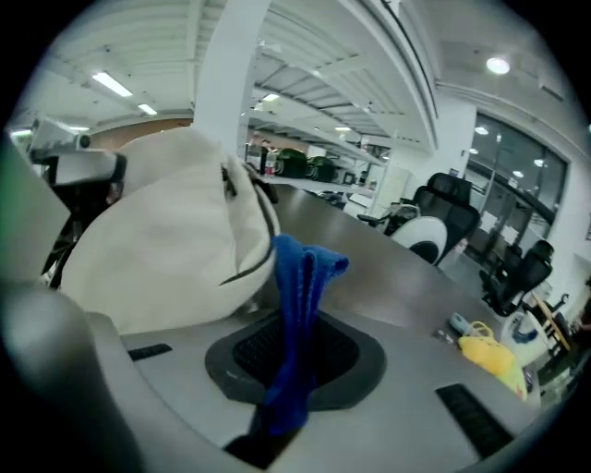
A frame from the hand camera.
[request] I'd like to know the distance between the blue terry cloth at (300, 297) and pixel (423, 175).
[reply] approximately 5.391 meters
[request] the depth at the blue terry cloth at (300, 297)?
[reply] approximately 0.092 meters
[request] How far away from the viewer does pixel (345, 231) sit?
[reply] approximately 0.348 meters
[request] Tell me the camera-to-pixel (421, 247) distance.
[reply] approximately 0.498 meters
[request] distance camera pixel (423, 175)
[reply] approximately 3.270 meters
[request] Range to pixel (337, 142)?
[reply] approximately 1.032 meters
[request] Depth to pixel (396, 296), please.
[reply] approximately 0.181 meters
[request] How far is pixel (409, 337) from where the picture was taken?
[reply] approximately 0.129 meters
